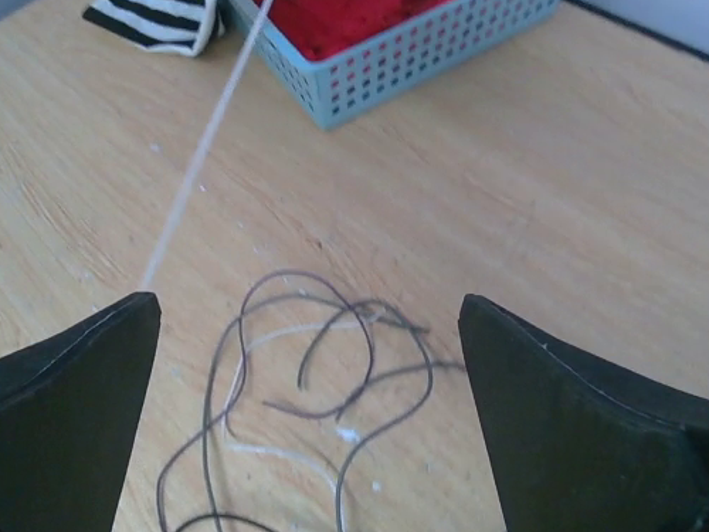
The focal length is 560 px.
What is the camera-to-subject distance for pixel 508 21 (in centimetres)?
50.4

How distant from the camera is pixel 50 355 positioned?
9.4 cm

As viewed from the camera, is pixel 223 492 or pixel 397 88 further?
pixel 397 88

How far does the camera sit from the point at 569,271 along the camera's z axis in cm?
41.2

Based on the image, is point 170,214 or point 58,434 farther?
point 170,214

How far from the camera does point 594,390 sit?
87 millimetres

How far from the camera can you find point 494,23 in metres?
0.490

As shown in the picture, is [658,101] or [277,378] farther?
[658,101]

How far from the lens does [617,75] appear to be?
0.500 metres

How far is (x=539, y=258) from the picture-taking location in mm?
417

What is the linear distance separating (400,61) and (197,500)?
36.2cm

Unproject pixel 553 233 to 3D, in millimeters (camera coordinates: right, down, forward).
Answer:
(150, -25, 427)

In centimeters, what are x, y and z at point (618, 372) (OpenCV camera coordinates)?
(4.4, 1.8, 9.7)

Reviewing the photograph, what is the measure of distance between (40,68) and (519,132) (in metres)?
0.476

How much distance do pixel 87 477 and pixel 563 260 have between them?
375 mm

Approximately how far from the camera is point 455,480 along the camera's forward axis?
34.8 cm

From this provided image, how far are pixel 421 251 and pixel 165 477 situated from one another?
0.772ft

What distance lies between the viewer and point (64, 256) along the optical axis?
0.434 m

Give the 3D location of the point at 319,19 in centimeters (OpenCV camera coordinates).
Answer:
(-3.2, -22.6, 49.9)

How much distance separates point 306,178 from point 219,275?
111 mm

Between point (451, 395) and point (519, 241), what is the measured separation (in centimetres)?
13.0

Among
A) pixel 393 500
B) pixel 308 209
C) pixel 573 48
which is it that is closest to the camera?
pixel 393 500

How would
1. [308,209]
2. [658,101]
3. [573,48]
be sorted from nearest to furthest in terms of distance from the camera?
1. [308,209]
2. [658,101]
3. [573,48]
